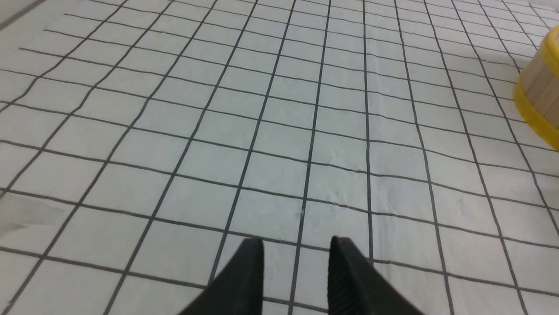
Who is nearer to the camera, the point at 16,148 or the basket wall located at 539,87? point at 16,148
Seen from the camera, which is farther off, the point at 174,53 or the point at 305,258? point at 174,53
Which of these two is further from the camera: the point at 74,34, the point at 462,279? point at 74,34
